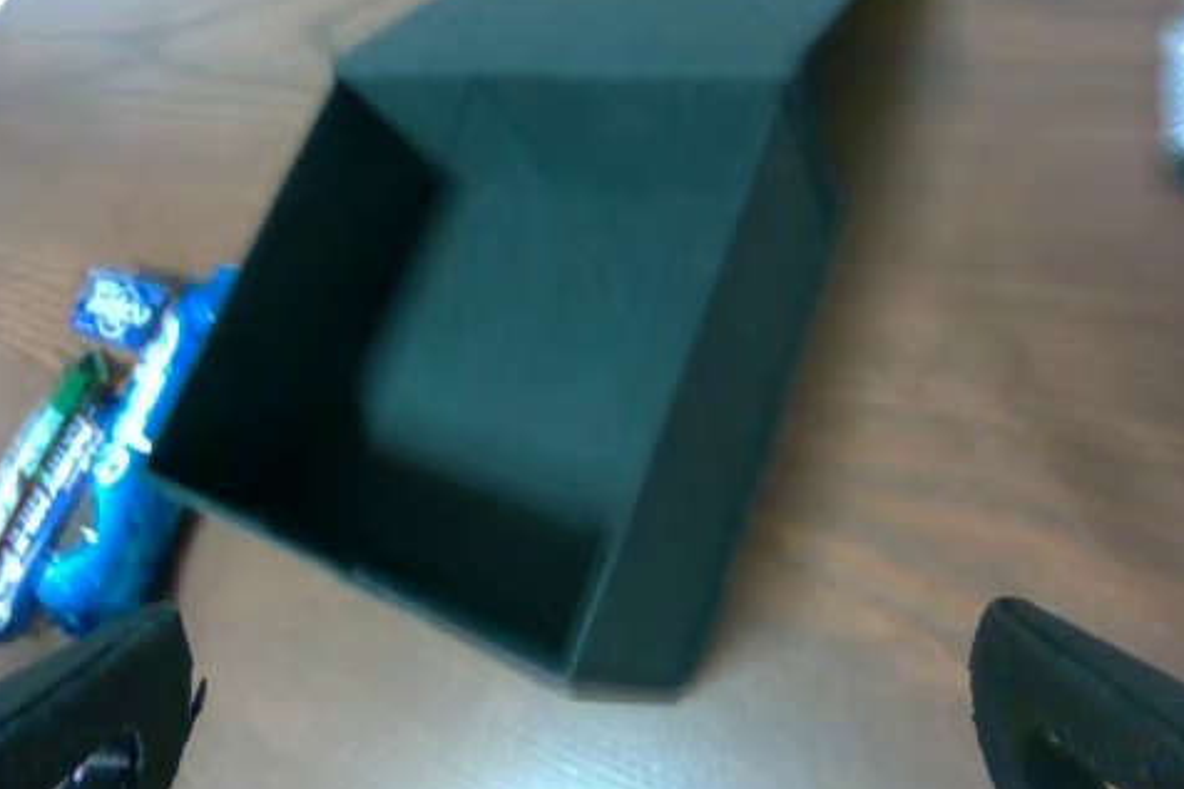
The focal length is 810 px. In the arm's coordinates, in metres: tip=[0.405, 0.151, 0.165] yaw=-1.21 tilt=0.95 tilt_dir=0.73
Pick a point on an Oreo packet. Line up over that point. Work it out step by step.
Oreo packet: pixel (98, 543)
Going straight down, the gripper lands at: (837, 715)
Gap right in the picture ~ -0.300 m
Gap up in the picture ~ 0.071 m
Picture right, in the arm's axes = (cos(yaw), sin(yaw)) = (cos(-1.21), sin(-1.21)) = (0.353, -0.936)
Picture up, in the arm's axes = (-sin(yaw), cos(yaw)) = (0.936, 0.353)
Move = gap right * picture right + gap up * picture up = -0.300 * (0.353, -0.936) + 0.071 * (0.936, 0.353) = (-0.039, 0.306) m
New position = tip + move = (0.405, 0.151) + (-0.039, 0.306) = (0.366, 0.457) m
Length of the move = sqrt((-0.039)**2 + 0.306**2) = 0.308 m
Lined up already (within 0.02 m)? 0.308 >= 0.02, so no
